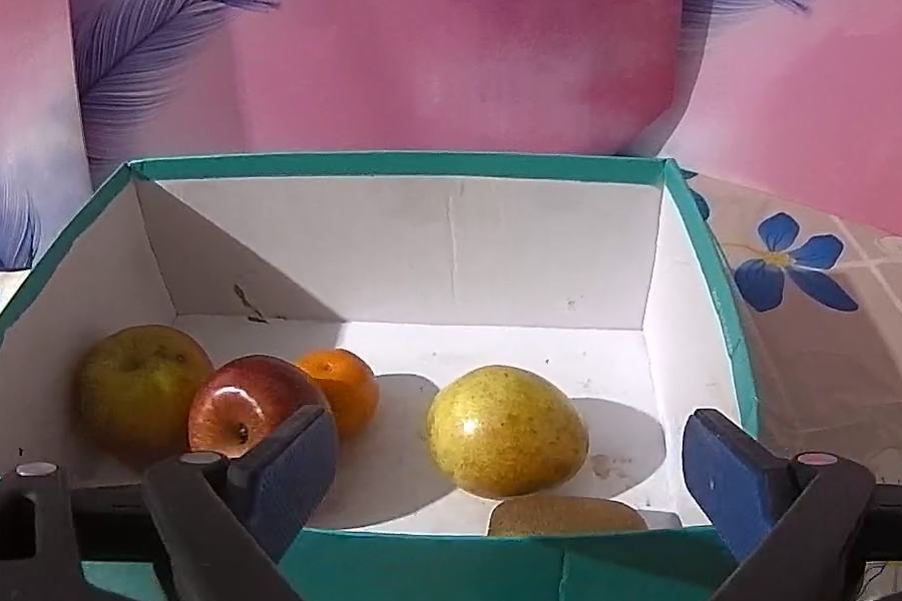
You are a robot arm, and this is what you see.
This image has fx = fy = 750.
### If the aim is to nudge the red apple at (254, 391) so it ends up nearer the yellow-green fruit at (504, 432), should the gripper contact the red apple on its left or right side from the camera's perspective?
left

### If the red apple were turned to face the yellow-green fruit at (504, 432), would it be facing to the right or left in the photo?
right

